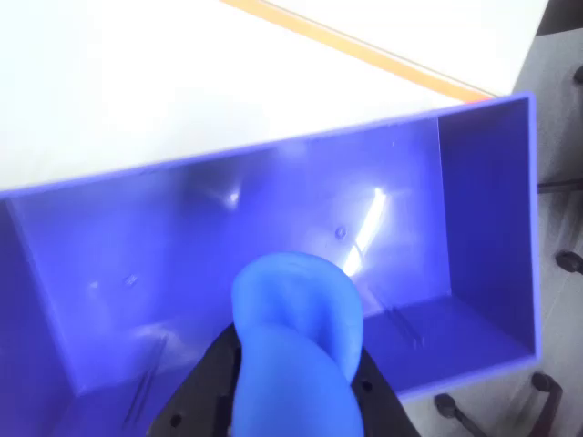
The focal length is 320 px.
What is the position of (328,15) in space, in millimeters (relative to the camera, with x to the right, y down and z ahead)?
(42, -152, 216)

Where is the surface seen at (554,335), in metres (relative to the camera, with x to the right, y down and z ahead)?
(0.952, 0.319, 1.031)

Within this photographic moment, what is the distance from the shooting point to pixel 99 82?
195mm

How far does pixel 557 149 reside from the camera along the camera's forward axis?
91.6cm

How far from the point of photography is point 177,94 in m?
0.202

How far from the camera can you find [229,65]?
20.6 cm

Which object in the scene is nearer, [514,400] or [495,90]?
[495,90]

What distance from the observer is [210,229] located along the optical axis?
0.728ft

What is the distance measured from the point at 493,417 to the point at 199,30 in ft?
4.679

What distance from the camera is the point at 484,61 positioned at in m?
0.235

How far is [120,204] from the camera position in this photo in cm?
21.1

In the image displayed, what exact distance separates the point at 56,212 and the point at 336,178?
0.623 feet

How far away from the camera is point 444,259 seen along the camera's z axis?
248 millimetres

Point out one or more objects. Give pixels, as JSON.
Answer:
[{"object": "blue duck", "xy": [297, 318]}]

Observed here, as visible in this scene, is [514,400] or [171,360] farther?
[514,400]

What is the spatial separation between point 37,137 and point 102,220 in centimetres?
6.0

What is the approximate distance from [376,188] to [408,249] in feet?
0.180
